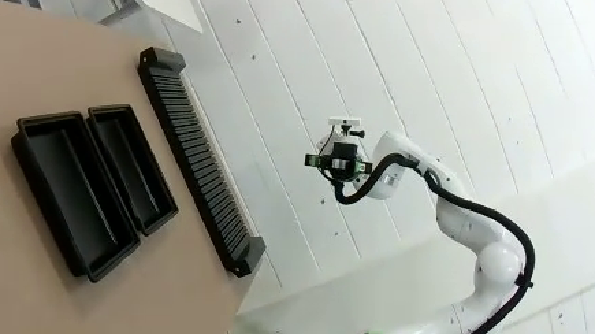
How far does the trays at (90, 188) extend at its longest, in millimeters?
Approximately 189 millimeters.
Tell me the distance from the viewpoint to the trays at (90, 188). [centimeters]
Approximately 60.6 centimeters.
